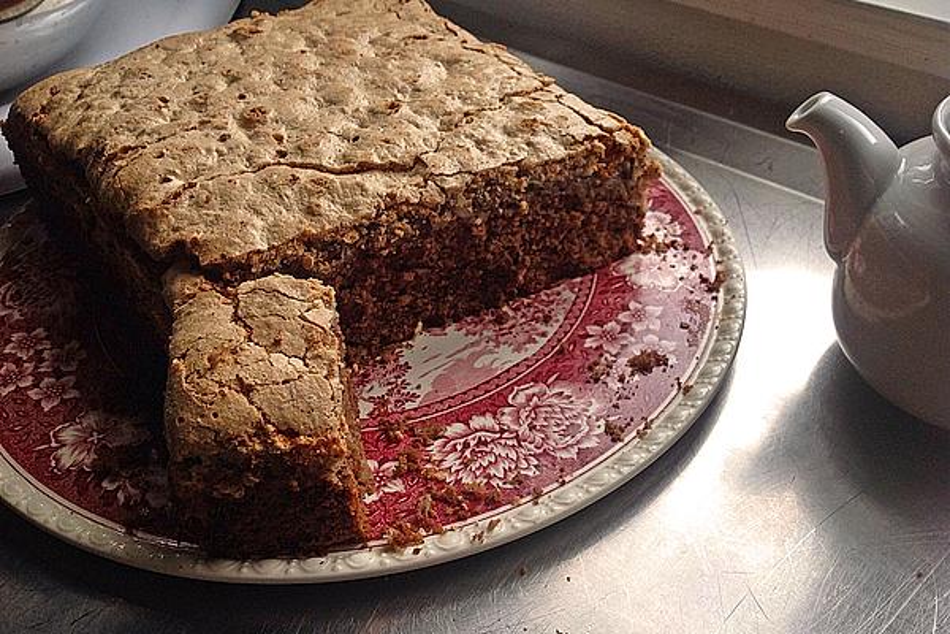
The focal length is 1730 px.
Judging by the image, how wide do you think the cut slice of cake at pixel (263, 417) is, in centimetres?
Roughly 6.0 centimetres.
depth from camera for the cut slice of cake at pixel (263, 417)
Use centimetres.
Roughly 54.5 centimetres from the viewpoint.
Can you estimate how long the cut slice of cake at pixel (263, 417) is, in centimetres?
Approximately 8.7 centimetres.
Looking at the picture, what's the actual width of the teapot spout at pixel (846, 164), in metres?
Just about 0.025 metres.
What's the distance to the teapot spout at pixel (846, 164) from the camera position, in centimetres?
Approximately 58.5 centimetres.
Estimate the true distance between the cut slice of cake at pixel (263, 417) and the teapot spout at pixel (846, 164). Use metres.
approx 0.213 metres
